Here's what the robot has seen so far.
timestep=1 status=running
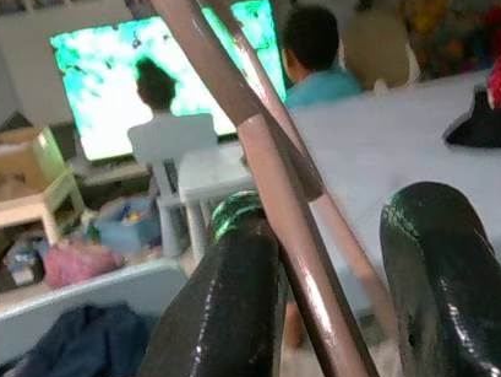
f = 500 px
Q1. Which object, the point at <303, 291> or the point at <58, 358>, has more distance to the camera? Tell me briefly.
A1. It would be the point at <58, 358>.

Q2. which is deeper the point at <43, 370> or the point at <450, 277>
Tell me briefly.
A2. The more distant is the point at <43, 370>.

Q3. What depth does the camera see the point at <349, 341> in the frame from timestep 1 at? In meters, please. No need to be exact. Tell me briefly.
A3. Around 0.07 metres.

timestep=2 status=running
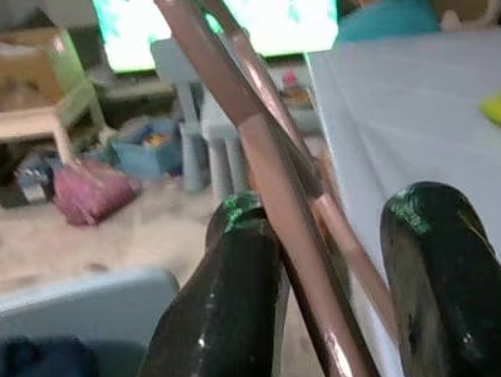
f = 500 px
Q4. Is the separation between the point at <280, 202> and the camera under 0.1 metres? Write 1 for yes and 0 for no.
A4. 1

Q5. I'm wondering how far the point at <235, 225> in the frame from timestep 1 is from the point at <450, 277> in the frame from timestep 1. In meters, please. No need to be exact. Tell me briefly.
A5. My estimate is 0.03 metres.

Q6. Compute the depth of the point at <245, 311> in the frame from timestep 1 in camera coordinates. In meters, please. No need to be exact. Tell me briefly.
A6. 0.06 metres.

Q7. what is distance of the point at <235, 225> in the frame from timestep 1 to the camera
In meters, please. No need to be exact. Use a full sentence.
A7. The camera is 0.08 metres from the point at <235, 225> in the frame from timestep 1.

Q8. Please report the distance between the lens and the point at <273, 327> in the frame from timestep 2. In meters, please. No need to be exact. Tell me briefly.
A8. Somewhere near 0.07 metres.

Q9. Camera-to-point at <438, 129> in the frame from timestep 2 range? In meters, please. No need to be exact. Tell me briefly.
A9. Roughly 0.42 metres from the viewpoint.

